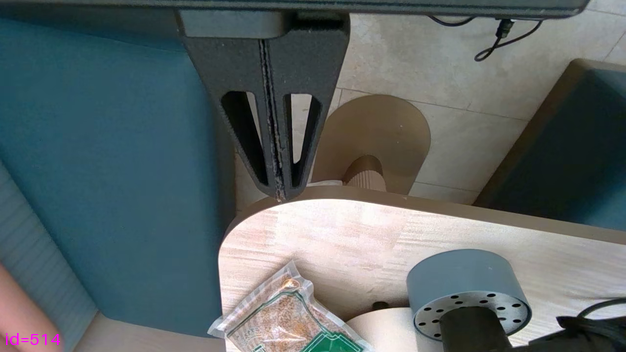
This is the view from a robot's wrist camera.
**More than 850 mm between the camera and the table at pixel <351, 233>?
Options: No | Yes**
No

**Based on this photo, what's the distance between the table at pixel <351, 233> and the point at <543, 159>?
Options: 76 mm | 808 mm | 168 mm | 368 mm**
808 mm

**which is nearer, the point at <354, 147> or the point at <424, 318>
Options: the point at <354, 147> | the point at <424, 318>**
the point at <424, 318>

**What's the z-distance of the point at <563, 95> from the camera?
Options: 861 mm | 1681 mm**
861 mm

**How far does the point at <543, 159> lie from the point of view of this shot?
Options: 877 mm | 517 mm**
877 mm

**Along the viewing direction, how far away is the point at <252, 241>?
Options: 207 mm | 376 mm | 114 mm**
376 mm

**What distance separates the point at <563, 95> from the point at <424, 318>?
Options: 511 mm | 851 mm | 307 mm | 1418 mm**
851 mm

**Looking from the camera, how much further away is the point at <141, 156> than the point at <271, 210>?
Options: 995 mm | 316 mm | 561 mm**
316 mm

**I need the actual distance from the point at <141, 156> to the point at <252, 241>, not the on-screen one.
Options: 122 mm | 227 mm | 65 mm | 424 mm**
424 mm

